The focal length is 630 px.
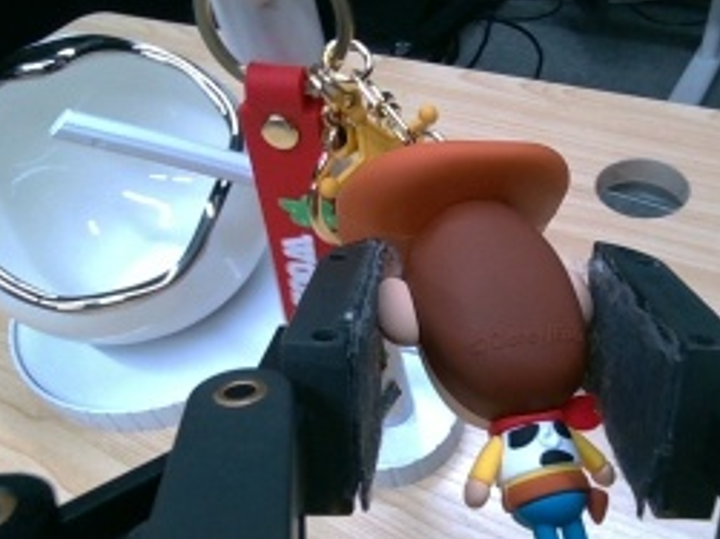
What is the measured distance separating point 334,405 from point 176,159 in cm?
9.8

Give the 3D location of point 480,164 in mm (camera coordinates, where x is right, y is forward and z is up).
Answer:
(22, 111, 19)

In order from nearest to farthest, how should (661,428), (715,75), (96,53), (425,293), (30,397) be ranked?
(661,428), (425,293), (96,53), (30,397), (715,75)

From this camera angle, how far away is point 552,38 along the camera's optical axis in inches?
65.78

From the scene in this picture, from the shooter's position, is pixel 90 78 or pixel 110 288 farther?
pixel 110 288

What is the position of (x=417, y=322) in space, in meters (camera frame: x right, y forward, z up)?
(0.009, 0.100, -0.009)

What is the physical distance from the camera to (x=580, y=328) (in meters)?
0.092

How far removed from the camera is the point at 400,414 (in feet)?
0.802

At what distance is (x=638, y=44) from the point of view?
1.571 m

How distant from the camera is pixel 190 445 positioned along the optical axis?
6.3cm

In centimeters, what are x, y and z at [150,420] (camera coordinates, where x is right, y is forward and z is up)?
(-9.0, 28.4, -6.6)

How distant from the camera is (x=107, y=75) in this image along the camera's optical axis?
28.2 centimetres

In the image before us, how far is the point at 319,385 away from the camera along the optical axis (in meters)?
0.075

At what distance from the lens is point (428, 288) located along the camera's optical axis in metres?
0.100

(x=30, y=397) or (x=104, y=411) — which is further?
(x=30, y=397)

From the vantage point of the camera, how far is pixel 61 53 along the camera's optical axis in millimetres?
265

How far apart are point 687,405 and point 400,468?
7.00 inches

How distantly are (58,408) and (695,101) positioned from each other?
145.2cm

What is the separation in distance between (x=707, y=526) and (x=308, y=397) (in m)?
0.199

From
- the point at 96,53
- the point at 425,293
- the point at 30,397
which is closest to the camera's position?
the point at 425,293

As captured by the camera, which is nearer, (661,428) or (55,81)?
(661,428)

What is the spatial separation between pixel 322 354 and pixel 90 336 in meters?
0.224

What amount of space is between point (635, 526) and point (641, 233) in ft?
0.496
